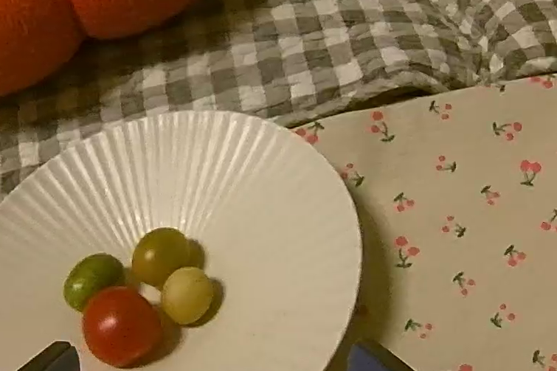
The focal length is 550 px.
1. Tell me the width of the red tomato at (122, 325) in the real world. Use inches.
1.4 inches
2. I need the actual distance from the green fruit at (97, 272) to the white plate at (241, 185), not the on-screen one. Use inches.
3.4 inches
3. what depth is the green fruit at (97, 272) at
Use inches.
10.8 inches
4. Between the white plate at (241, 185) and the red tomato at (122, 325), which is further from where the shot was taken?
the white plate
